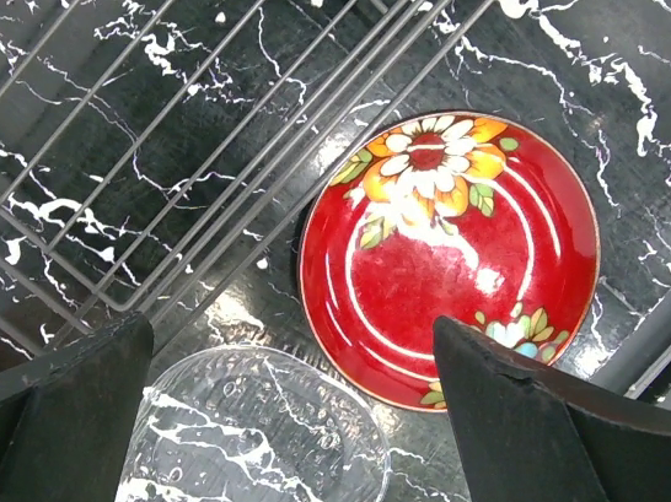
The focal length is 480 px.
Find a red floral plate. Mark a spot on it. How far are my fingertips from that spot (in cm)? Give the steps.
Where the fingertips would meet: at (295, 327), depth: about 14.9 cm
Red floral plate: at (460, 217), depth: about 25.4 cm
Forward = object depth - fingertip depth = 25.4 - 14.9 = 10.5 cm
Right of the fingertips: about 8.6 cm
Down from the fingertips: about -4.4 cm
Distance = sqrt(forward^2 + right^2 + down^2) = sqrt(10.5^2 + 8.6^2 + (-4.4)^2) = 14.3 cm
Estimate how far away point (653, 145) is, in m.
0.26
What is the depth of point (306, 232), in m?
0.24
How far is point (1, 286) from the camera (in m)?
0.26
